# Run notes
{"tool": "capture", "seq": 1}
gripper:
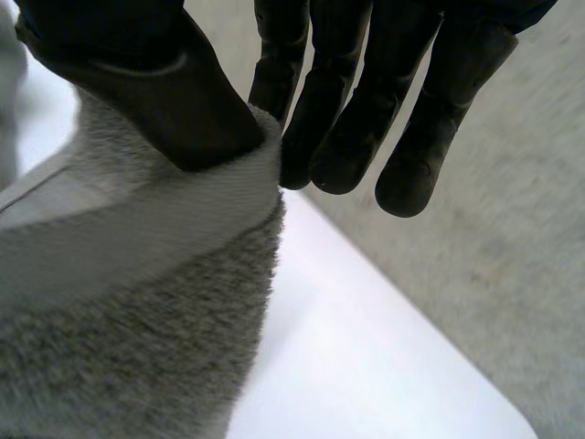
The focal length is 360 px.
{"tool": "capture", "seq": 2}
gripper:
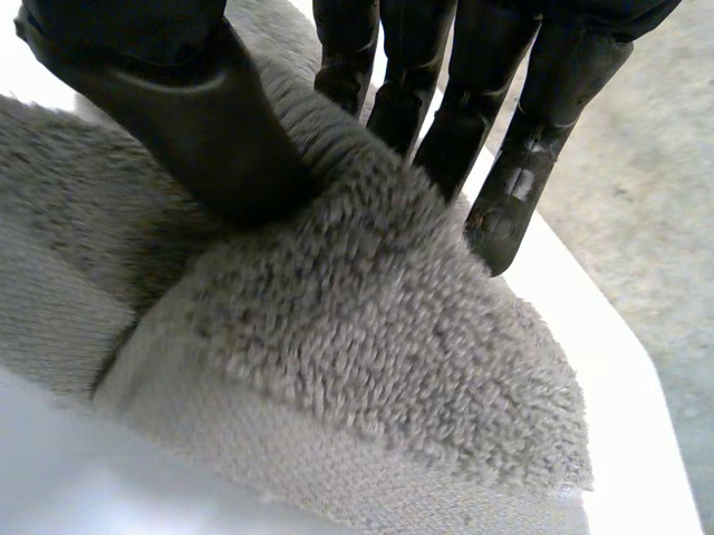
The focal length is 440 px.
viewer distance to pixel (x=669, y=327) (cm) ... 64.9
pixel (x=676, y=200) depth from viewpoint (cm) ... 60.0
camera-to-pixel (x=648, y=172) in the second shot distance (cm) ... 60.5
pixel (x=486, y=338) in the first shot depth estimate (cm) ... 56.8
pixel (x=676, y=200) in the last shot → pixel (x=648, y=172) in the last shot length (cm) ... 5.3
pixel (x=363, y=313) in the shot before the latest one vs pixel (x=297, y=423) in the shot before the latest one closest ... pixel (x=297, y=423) in the shot before the latest one
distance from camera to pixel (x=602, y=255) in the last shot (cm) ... 66.2
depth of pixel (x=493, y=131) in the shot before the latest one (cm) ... 50.4
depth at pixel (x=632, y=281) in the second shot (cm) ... 65.4
